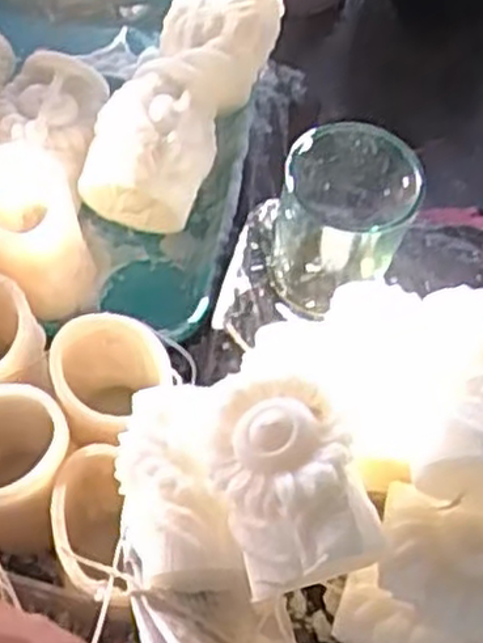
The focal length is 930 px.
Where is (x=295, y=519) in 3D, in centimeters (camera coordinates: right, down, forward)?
(2.2, 8.1, 38.3)

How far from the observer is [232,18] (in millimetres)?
673

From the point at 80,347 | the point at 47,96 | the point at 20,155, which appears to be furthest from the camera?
the point at 47,96

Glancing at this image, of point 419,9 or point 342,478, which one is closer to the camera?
point 342,478

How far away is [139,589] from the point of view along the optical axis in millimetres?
427

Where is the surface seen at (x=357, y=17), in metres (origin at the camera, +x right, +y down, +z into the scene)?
(0.224, -0.591, 1.875)

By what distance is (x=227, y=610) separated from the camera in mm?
445

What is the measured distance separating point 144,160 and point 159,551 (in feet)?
0.92

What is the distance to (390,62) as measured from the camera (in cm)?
185.2

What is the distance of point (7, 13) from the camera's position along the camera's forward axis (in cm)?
74.5

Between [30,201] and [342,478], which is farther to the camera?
[30,201]

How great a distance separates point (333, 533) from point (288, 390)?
2.55 inches

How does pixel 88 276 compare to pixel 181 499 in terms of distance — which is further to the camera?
pixel 88 276

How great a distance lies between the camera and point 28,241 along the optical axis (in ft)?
1.73

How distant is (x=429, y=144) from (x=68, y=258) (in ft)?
4.24

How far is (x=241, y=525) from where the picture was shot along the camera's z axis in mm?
393

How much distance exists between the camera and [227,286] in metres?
0.57

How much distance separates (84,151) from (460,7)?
140.8 cm

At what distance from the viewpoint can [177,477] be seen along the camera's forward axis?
42.8 cm

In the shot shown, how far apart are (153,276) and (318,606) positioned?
255mm

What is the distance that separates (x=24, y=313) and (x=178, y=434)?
12.4 centimetres

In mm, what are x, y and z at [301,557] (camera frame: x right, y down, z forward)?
(24, 96, 378)

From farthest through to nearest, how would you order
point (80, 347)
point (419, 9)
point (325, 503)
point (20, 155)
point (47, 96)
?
point (419, 9) → point (47, 96) → point (20, 155) → point (80, 347) → point (325, 503)
